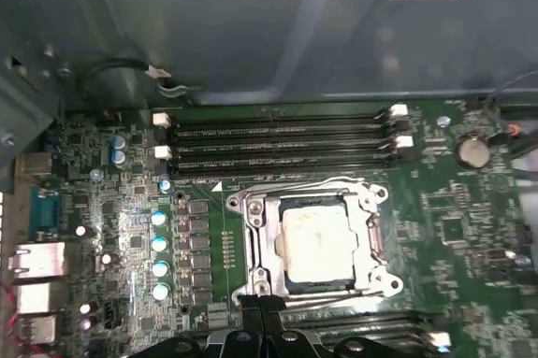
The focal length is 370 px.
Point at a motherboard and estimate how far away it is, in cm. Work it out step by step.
Pixel: (372, 213)
Endpoints: (19, 244), (530, 244)
Span in the image = 530 - 19 = 511 px
True span: about 30.7 cm
Depth = focal length * true span / span in the image = 370 * 30.7 / 511 = 22.2 cm
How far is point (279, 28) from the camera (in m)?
0.169
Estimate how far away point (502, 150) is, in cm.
24.9
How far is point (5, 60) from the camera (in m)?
0.138
